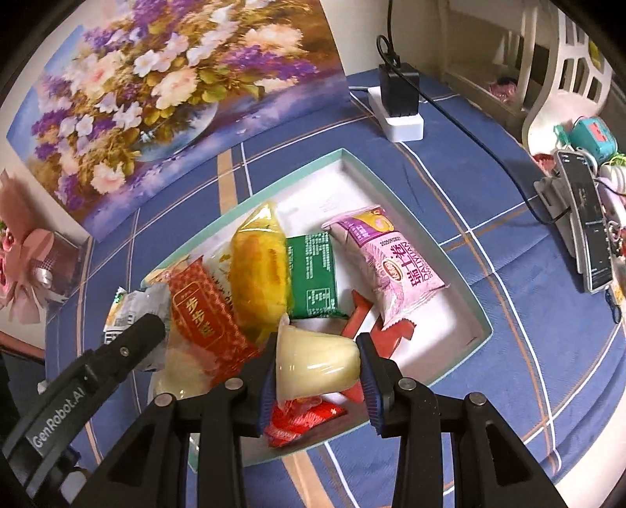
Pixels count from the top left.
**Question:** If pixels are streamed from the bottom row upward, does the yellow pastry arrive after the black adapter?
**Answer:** no

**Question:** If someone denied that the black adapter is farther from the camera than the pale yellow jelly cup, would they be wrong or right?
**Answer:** wrong

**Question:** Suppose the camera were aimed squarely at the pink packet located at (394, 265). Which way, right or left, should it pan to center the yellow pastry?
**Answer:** left

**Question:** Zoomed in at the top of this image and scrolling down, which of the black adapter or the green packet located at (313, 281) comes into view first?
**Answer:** the black adapter

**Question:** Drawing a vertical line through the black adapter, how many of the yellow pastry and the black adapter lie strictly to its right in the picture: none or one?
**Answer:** none

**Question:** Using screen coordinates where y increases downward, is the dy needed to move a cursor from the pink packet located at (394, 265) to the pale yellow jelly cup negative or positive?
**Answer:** positive

